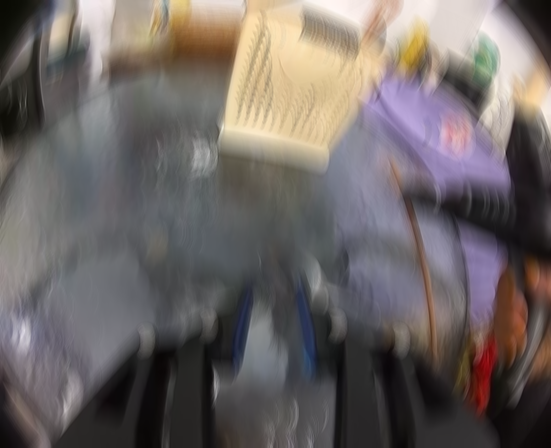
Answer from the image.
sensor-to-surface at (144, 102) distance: 22.5 cm.
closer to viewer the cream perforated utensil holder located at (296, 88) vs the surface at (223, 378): The surface at (223, 378).
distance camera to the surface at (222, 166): 18.9 cm.
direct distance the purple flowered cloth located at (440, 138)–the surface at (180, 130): 86.4 cm.
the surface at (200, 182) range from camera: 17.1 cm.
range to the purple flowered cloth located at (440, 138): 56.5 cm.
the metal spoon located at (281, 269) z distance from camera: 15.0 cm.
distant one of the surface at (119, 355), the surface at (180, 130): The surface at (180, 130).
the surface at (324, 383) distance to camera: 11.1 cm.
